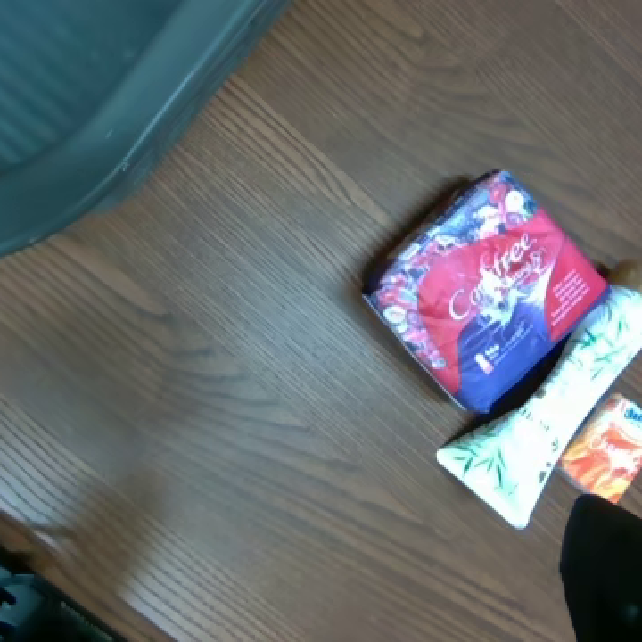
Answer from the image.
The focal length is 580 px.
Input: How far should the hand move laterally to line up with the tube at [503, 457]? Use mm.
Output: right by 177
Input: How far must the jaws travel forward to reach the level of the red packet at [610, 448]? Use mm. Just the number.
Output: 272
Input: If we only count the gripper's forward direction, how far is the tube at [503, 457] from the fingertips? Use mm. Just the number.
Output: 251
Input: How far is the red packet at [610, 448] laterally from where the fingertips are? Use mm.
Output: right by 267
